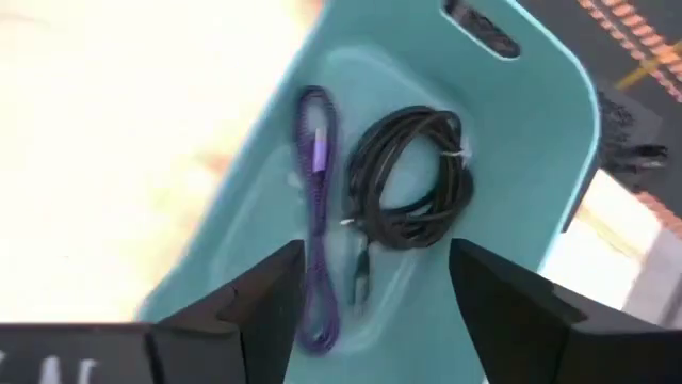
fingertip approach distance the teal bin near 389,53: 5 inches
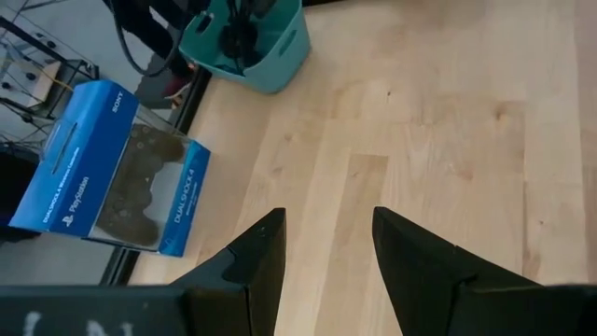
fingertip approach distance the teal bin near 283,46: 14 inches
